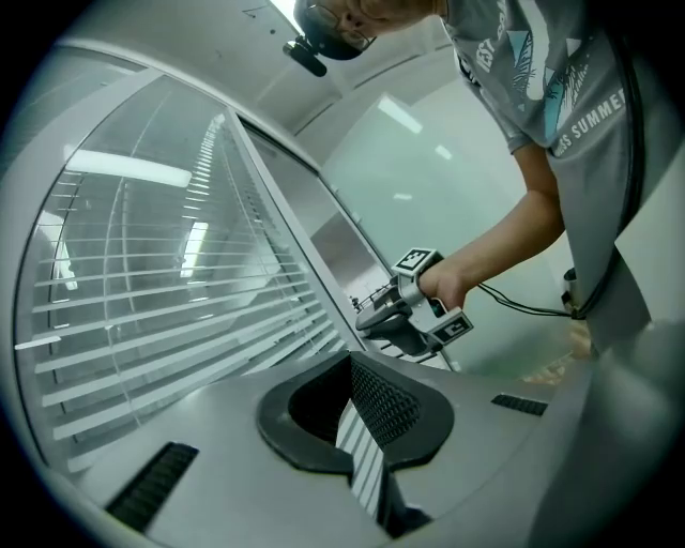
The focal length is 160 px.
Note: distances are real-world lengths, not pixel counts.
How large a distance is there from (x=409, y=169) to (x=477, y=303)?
1037 millimetres

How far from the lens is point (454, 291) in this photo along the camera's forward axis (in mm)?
192

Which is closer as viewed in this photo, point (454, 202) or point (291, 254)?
point (291, 254)

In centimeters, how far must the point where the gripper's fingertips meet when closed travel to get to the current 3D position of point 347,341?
20.2

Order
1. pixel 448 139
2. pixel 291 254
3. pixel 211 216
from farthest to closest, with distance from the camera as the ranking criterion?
pixel 448 139
pixel 291 254
pixel 211 216

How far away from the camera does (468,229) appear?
87.4cm

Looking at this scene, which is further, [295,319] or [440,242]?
[440,242]

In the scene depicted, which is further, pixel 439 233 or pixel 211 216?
pixel 439 233

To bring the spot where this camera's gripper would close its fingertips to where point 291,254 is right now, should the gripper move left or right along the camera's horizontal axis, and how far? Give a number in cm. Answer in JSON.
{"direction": "left", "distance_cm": 11.7}

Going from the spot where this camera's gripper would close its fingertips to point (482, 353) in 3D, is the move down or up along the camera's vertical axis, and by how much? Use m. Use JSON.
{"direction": "down", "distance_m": 0.569}

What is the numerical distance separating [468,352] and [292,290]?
4.616 ft

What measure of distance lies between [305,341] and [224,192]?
1.092ft

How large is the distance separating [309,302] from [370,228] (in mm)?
1016

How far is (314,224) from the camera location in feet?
5.130

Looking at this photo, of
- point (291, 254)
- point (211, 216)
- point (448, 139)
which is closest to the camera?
point (211, 216)

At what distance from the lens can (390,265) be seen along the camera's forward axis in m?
1.186

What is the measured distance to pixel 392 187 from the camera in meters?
1.037

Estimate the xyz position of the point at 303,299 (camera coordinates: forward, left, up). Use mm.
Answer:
(288, 76, -47)

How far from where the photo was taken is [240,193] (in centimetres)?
30.1

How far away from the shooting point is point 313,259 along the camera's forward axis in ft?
1.133

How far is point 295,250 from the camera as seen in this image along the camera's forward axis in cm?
32.9

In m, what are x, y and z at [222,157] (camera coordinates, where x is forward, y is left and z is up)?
(0.303, 0.317, 0.299)

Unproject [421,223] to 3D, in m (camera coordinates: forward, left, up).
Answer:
(1.009, -0.516, 0.342)

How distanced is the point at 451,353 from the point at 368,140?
1781mm

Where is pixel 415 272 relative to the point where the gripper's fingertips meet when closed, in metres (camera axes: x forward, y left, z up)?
(0.126, -0.100, 0.055)

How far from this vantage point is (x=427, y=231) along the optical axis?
3.292 ft

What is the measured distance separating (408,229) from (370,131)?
81.6 cm
